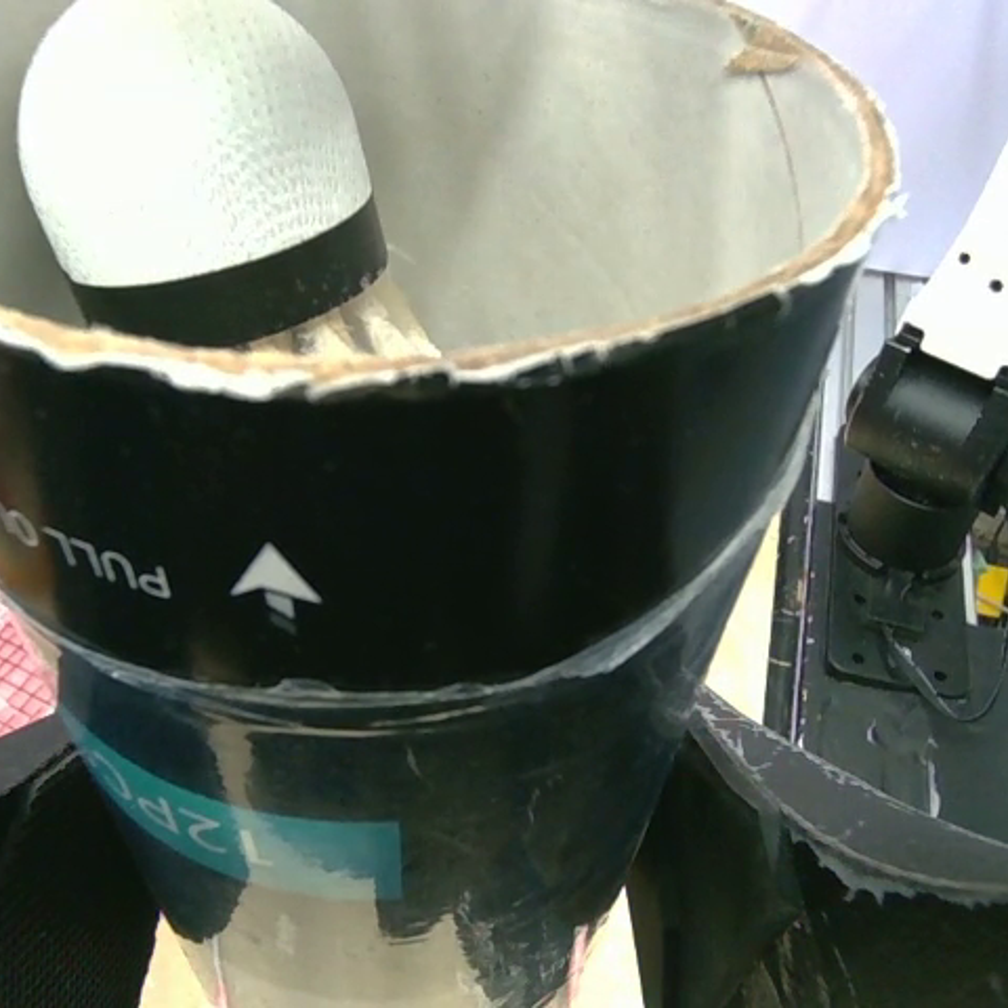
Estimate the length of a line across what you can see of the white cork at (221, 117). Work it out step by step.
True size ≈ 3.1 cm
Edge pixels: (21, 166), (342, 89)
Apparent size = √((342 − 21)² + (166 − 89)²) = 330 px
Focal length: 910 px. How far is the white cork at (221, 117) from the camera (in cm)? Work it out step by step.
Depth = focal length × true size / apparent size = 910 × 3.1 / 330 = 8.5 cm
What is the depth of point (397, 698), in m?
0.061
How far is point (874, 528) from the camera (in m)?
0.491
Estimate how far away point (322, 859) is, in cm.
7.6
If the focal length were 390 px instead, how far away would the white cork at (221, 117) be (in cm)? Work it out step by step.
Depth = focal length × true size / apparent size = 390 × 3.1 / 330 = 3.7 cm
